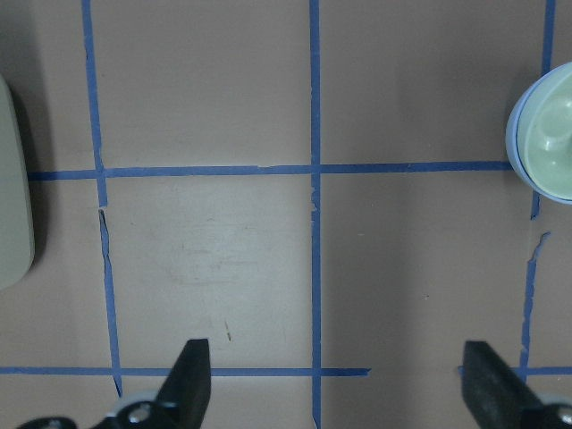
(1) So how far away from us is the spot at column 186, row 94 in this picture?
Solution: 45.4 cm
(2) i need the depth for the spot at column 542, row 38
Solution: 43.1 cm
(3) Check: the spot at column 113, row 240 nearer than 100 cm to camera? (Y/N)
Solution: Y
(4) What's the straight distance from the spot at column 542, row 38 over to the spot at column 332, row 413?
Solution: 48.2 cm
